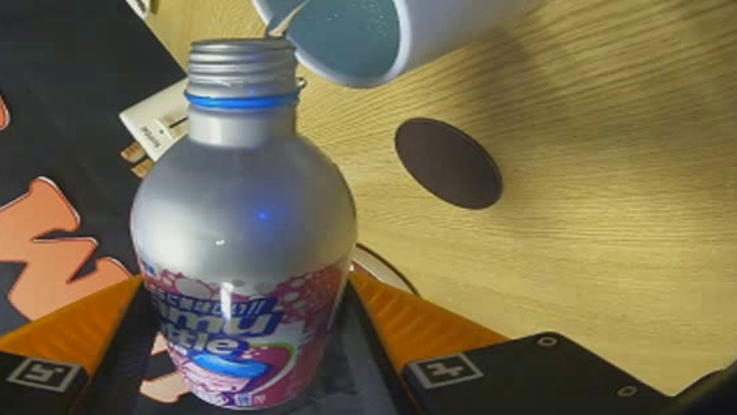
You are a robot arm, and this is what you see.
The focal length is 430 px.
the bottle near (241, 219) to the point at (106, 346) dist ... 5 centimeters
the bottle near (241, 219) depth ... 9 centimeters
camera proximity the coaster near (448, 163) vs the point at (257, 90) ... the point at (257, 90)
